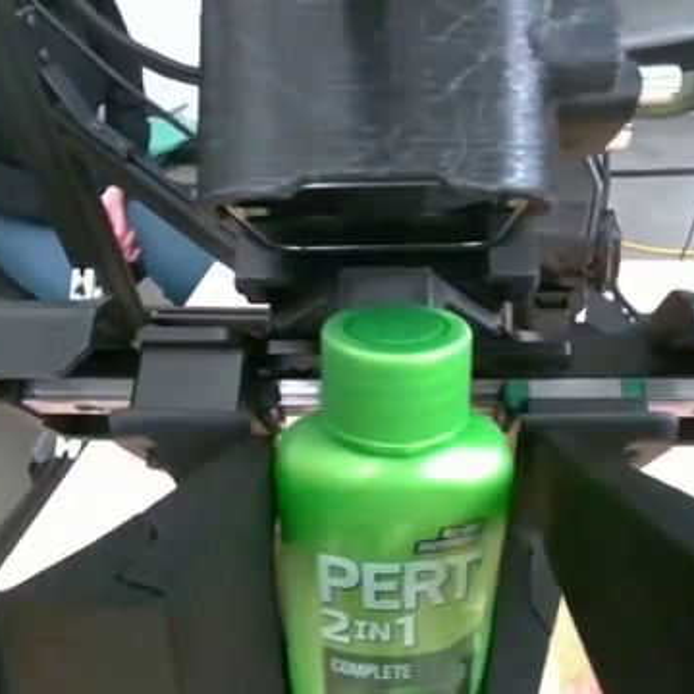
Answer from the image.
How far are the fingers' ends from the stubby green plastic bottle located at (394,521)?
roughly 26 millimetres

